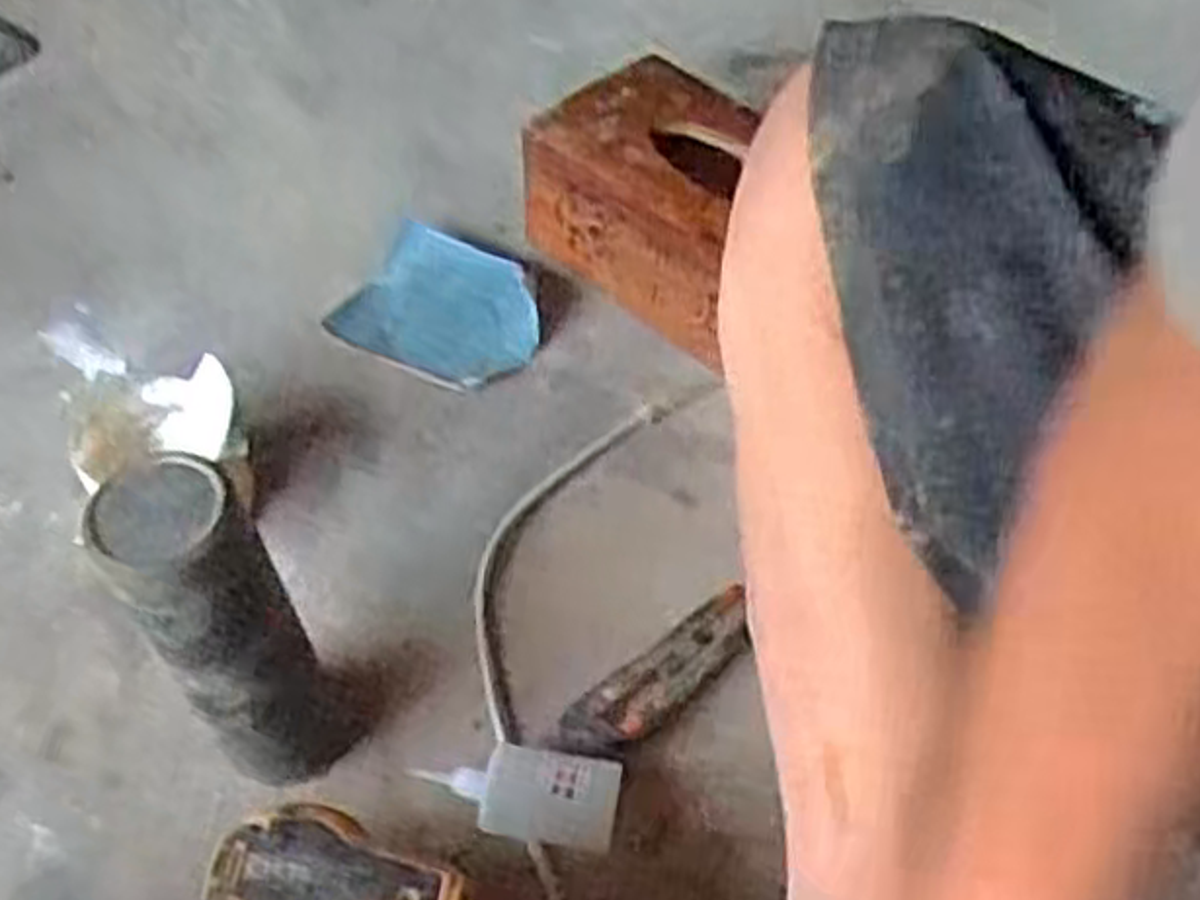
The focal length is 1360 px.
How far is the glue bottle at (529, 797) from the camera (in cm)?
72.8
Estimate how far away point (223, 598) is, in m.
0.65
